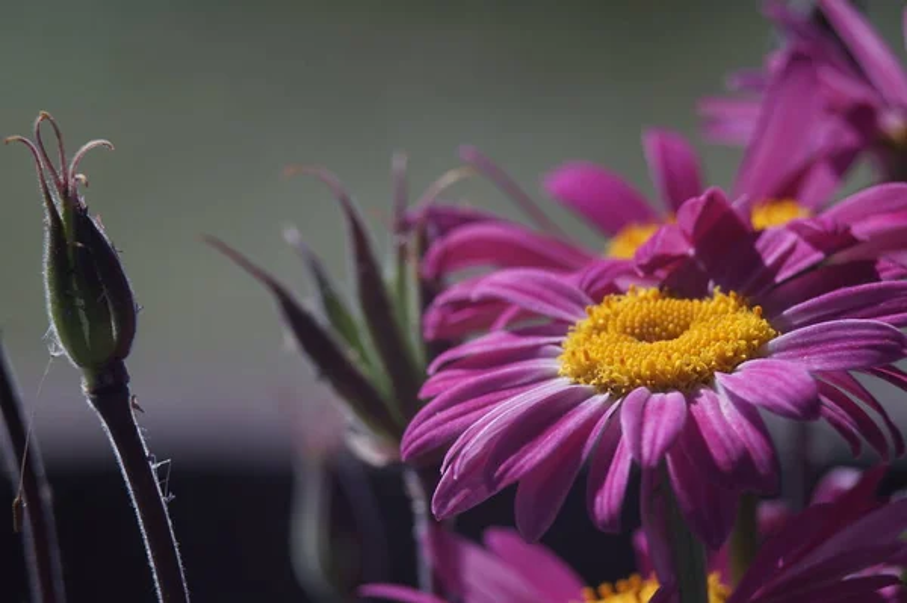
Q1. I need the length of the unopened bud with spikes at <80, 263>. Give it in centimeters.
A1. 2.1 centimeters

Q2. I need the length of the flower disc floret at <662, 340>. Give it in centimeters.
A2. 2.0 centimeters

Q3. Tell me which of the purple petal at <499, 250> and the unopened bud with spikes at <80, 263> sits nearer to the lens.
A3. the unopened bud with spikes

Q4. To grasp the purple petal at <499, 250>, what opening width is needed? Give it in centimeters.
A4. 0.5 centimeters

Q5. Give me the direct distance from the unopened bud with spikes at <80, 263> to the purple petal at <499, 250>. Give it in centimeters.
A5. 6.9 centimeters

Q6. Camera distance of the flower disc floret at <662, 340>? Give it in centimeters.
A6. 18.6 centimeters

Q7. depth of the flower stem at <422, 525>
Give it in centimeters.
A7. 21.3 centimeters

Q8. Tell me the width of the flower stem at <422, 525> in the real world. Give it in centimeters.
A8. 0.3 centimeters

